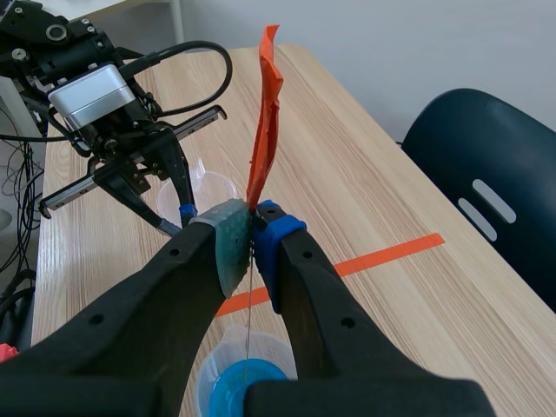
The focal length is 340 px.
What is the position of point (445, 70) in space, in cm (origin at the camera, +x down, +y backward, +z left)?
(-36.3, -89.7, -43.0)

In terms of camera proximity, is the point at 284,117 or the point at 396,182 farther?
the point at 284,117

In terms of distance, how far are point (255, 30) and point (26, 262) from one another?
3.477ft

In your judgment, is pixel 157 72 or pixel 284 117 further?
pixel 157 72

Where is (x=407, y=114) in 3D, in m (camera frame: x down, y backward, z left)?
(-0.283, -1.033, -0.376)

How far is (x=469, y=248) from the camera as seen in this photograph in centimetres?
49.0

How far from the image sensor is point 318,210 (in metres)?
0.524

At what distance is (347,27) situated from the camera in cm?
95.7

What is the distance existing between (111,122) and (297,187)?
32.2 centimetres

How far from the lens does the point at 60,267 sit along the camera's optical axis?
43.3 centimetres

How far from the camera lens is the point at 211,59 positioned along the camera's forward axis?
827 millimetres

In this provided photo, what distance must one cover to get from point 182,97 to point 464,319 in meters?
0.640

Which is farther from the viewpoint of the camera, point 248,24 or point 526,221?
point 248,24

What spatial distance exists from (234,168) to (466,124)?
451 mm

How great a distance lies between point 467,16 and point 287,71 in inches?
17.68

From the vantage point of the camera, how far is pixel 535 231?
0.571 meters

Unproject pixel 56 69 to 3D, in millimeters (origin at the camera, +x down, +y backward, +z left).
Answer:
(-104, -253, 171)

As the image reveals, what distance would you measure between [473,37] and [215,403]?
3.088 ft

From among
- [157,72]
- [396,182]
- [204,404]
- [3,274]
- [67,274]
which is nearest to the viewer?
[204,404]

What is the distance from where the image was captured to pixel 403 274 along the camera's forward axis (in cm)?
45.6

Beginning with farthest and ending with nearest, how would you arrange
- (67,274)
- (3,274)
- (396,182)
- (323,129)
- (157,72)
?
(3,274)
(157,72)
(323,129)
(396,182)
(67,274)

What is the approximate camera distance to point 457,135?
0.662 meters

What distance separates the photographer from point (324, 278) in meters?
0.080
